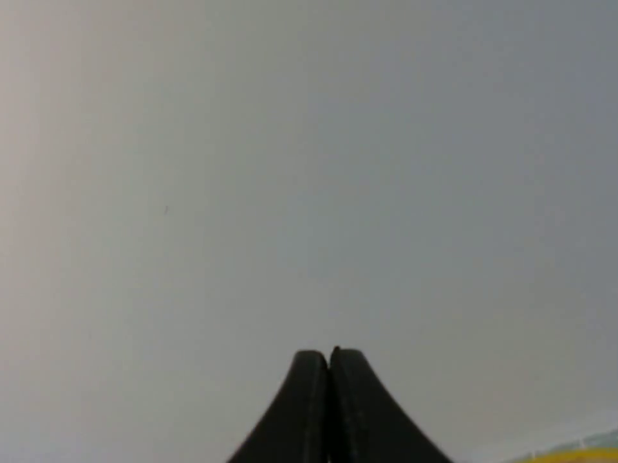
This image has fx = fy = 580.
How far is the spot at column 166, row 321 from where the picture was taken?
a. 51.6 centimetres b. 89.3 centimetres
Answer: a. 51.6 centimetres
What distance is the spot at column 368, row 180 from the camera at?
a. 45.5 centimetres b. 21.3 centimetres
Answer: a. 45.5 centimetres
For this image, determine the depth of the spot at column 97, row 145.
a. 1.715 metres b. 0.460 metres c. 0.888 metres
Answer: b. 0.460 metres
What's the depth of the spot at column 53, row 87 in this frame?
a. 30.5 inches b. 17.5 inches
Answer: b. 17.5 inches
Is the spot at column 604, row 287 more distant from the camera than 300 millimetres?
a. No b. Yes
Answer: b. Yes
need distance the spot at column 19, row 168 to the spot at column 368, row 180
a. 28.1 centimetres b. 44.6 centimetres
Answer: a. 28.1 centimetres
